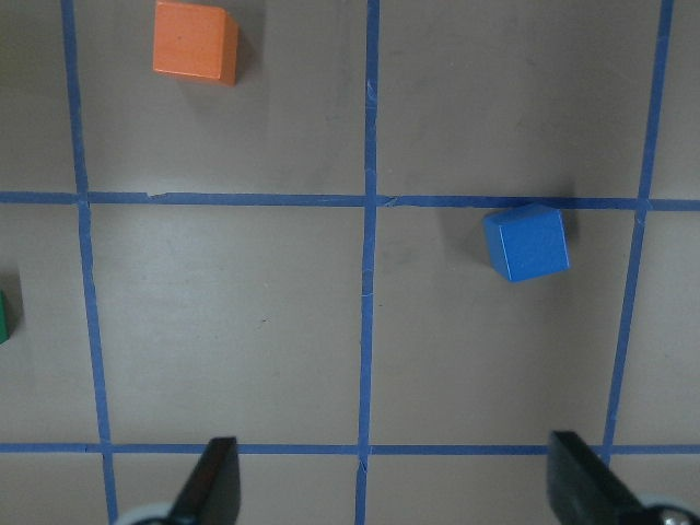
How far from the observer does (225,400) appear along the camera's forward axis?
475 mm

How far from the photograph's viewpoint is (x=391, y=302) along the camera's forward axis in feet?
1.502

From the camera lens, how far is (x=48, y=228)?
0.437 metres

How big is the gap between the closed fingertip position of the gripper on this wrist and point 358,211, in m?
0.298

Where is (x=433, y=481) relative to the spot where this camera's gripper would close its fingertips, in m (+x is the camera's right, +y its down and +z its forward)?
(0.065, 0.160, 0.338)

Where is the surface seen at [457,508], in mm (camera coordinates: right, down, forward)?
(101, 249, 505)

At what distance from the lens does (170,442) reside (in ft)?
1.585

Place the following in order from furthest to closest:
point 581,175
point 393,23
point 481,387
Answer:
1. point 481,387
2. point 581,175
3. point 393,23

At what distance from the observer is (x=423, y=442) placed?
1.602 feet

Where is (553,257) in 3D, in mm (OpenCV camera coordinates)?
(156, -1, 399)

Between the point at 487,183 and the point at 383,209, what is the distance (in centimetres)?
9.2

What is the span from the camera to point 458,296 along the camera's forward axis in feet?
1.503

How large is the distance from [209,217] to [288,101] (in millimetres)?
120

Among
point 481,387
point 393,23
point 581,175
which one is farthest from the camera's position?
point 481,387

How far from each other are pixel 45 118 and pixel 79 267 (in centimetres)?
12.8

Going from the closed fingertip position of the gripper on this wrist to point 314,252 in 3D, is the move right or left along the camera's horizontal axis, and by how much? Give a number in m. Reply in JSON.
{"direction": "left", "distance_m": 0.048}

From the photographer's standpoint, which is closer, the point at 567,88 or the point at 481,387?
the point at 567,88

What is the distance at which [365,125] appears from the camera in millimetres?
425

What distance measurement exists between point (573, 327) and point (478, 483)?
18.1cm

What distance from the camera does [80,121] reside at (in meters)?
0.419

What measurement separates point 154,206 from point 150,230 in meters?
0.022

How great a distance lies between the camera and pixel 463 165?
1.422ft

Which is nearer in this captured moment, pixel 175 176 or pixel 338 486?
pixel 175 176

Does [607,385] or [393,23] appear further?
[607,385]

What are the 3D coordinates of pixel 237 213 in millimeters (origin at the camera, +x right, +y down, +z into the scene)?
(-103, -39, 438)

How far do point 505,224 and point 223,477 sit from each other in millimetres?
317

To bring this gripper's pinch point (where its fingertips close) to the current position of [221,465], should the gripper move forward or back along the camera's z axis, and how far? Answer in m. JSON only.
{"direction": "back", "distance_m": 0.031}
